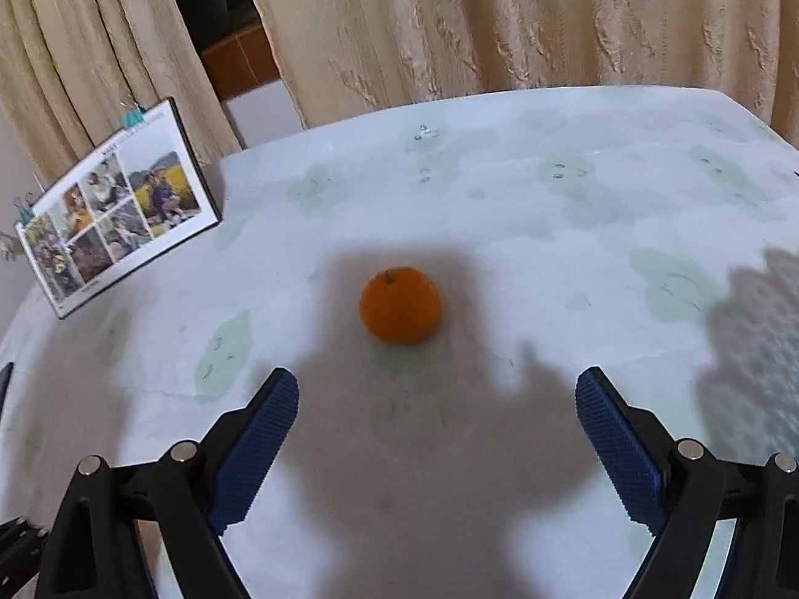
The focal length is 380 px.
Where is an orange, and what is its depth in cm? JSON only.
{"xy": [401, 301], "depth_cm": 17.2}
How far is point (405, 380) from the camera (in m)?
0.172
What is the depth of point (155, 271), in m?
0.304
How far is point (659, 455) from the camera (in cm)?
6.5
